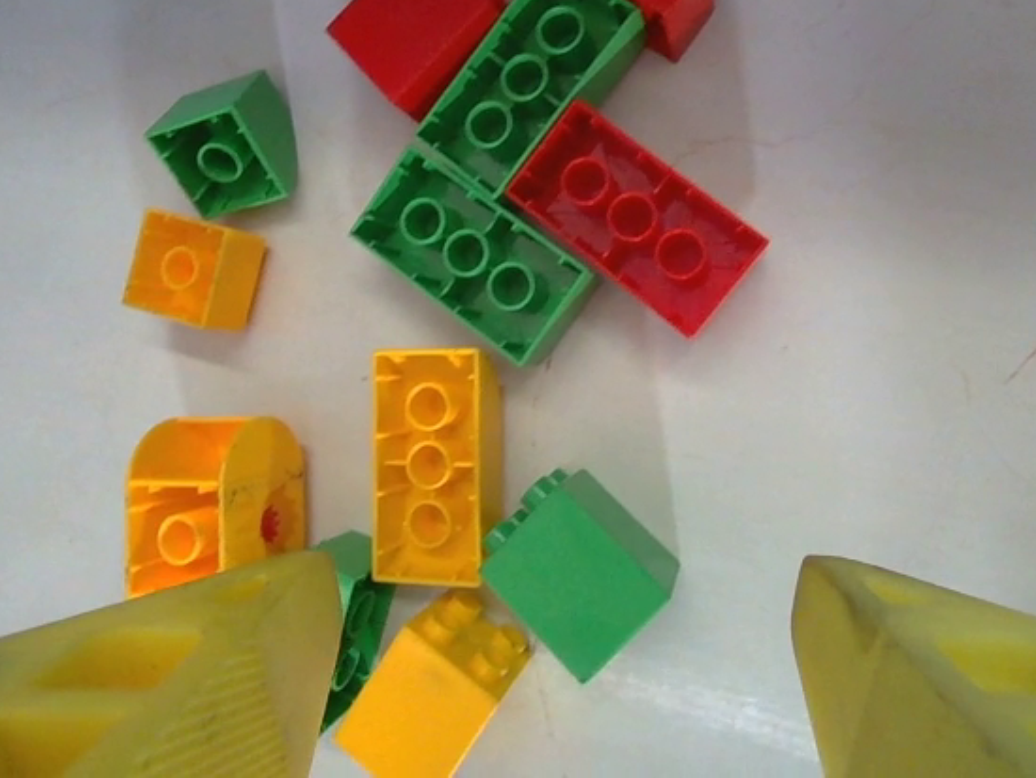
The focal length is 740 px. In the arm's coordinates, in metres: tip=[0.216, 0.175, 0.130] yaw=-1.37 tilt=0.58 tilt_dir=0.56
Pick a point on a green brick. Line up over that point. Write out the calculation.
Green brick: pixel (581, 571)
Spot straight below the gripper: (660, 476)
Gap right in the picture ≈ -0.016 m
Gap up in the picture ≈ -0.020 m
Picture right, in the arm's axes = (cos(yaw), sin(yaw)) = (cos(-1.37), sin(-1.37)) = (0.199, -0.980)
Picture up, in the arm's axes = (-sin(yaw), cos(yaw)) = (0.980, 0.199)
Move = gap right × picture right + gap up × picture up = -0.016 × (0.199, -0.980) + (-0.020) × (0.980, 0.199) = (-0.023, 0.012) m
Goal = tip + move = (0.216, 0.175) + (-0.023, 0.012) = (0.193, 0.187) m
Length of the move = √((-0.023)² + 0.012²) = 0.026 m
Already lined up (within 0.02 m)? 0.026 ≥ 0.02, so no
